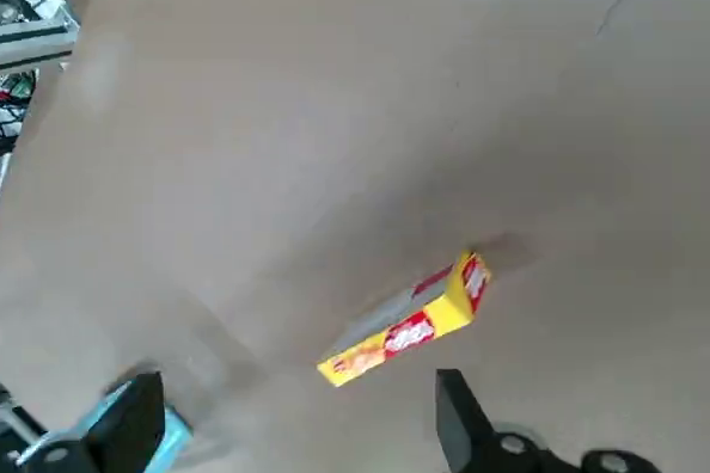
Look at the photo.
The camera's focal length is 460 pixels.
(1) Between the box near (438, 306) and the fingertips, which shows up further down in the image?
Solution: The fingertips.
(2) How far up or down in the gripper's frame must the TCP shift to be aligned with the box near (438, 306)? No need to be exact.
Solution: Down by 6 cm.
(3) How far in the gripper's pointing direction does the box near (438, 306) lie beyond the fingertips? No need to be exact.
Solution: ~26 cm.
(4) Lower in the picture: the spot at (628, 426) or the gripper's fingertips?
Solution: The spot at (628, 426).
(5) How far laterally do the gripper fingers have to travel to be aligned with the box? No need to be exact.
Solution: Right by 11 cm.
